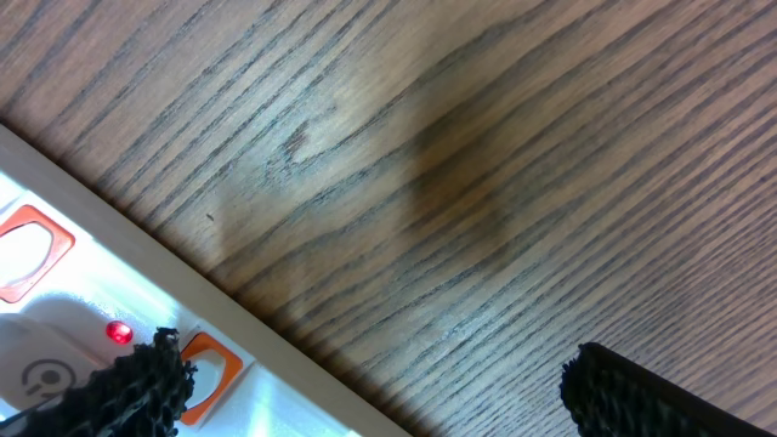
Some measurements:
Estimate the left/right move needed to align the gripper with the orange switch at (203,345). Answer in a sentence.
The off-center distance of the orange switch at (203,345) from the gripper centerline is 49 mm left.
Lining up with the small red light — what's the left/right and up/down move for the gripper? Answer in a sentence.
Centering the claw on the small red light means moving it 68 mm left and 2 mm up.
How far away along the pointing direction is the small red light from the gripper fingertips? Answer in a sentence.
Along the tool axis, the small red light sits beyond the tool tip by 7 mm.
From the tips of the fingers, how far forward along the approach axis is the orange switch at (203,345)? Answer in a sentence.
Along where the gripper points, the separation between its tips and the orange switch at (203,345) is 10 mm.
